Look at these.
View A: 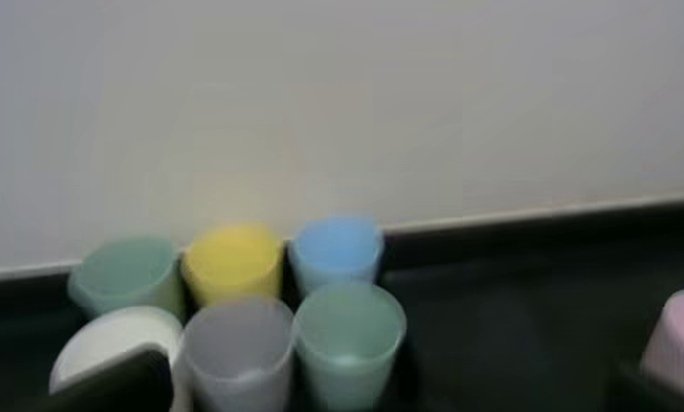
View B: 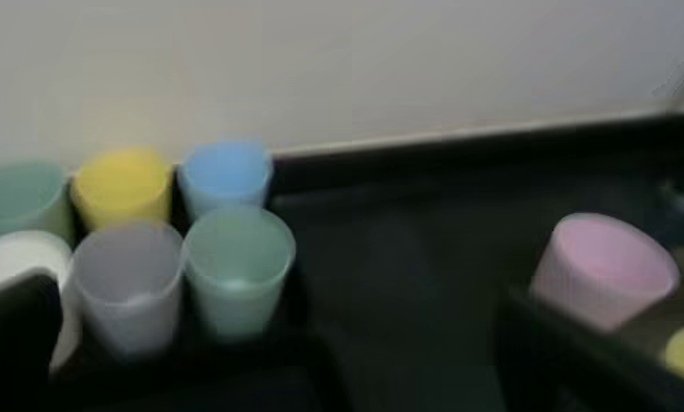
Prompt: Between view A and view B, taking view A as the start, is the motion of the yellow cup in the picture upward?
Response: yes

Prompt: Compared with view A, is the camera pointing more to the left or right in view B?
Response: right

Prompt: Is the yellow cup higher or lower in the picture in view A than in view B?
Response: lower

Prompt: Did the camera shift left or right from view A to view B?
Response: right

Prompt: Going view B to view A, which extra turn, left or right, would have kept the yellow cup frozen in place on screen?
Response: right

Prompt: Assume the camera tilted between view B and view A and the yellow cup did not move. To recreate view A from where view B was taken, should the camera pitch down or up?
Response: up

